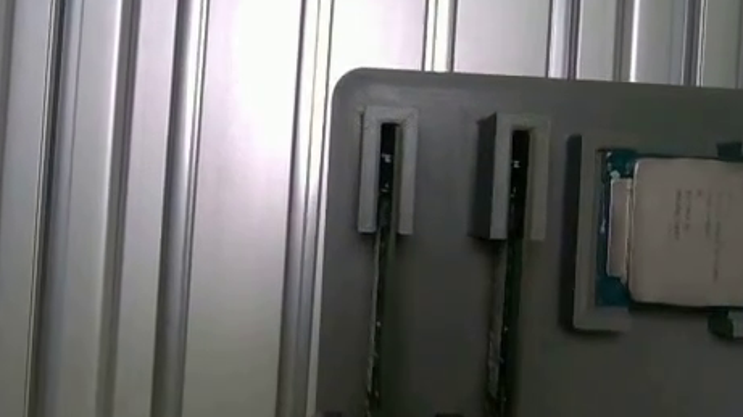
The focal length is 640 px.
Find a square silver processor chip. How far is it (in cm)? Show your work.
Position in the image: (698, 214)
Opposite edges: (694, 307), (706, 159)
Size in pixels = sqrt((706 - 694)^2 + (307 - 159)^2) = 148 px
Physical size: about 4.3 cm
Distance = focal length * physical size / size in pixels = 640 * 4.3 / 148 = 18.6 cm
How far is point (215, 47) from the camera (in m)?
0.204
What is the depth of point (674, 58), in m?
0.204
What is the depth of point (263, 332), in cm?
20.3
